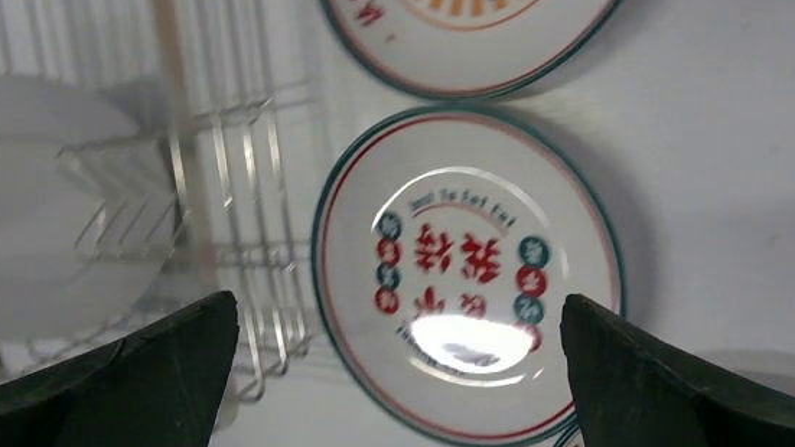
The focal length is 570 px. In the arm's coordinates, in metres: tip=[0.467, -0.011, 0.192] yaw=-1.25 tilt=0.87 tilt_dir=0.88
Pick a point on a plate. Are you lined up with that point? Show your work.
Plate: pixel (458, 228)
Where the gripper would land if it went straight down: (582, 224)
Offset right in the image: about -0.076 m
Offset up in the image: about -0.010 m
Image right, in the arm's axes = (cos(yaw), sin(yaw)) = (cos(-1.25), sin(-1.25)) = (0.315, -0.949)
Image up, in the arm's axes = (-sin(yaw), cos(yaw)) = (0.949, 0.315)
Move = offset right * image right + offset up * image up = -0.076 * (0.315, -0.949) + (-0.010) * (0.949, 0.315) = (-0.033, 0.069) m
Target = tip + move = (0.467, -0.011) + (-0.033, 0.069) = (0.434, 0.058) m
Length of the move = sqrt((-0.033)^2 + 0.069^2) = 0.076 m
Lined up (within 0.02 m)? 0.076 >= 0.02, so no
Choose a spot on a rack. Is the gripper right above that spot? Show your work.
Rack: pixel (132, 0)
Where the gripper would land if it went straight down: (582, 224)
Offset right in the image: about -0.370 m
Offset up in the image: about 0.153 m
Image right, in the arm's axes = (cos(yaw), sin(yaw)) = (cos(-1.25), sin(-1.25)) = (0.315, -0.949)
Image up, in the arm's axes = (-sin(yaw), cos(yaw)) = (0.949, 0.315)
Move = offset right * image right + offset up * image up = -0.370 * (0.315, -0.949) + 0.153 * (0.949, 0.315) = (0.029, 0.399) m
Target = tip + move = (0.467, -0.011) + (0.029, 0.399) = (0.496, 0.388) m
Length of the move = sqrt(0.029^2 + 0.399^2) = 0.400 m
Lined up (within 0.02 m)? 0.400 >= 0.02, so no
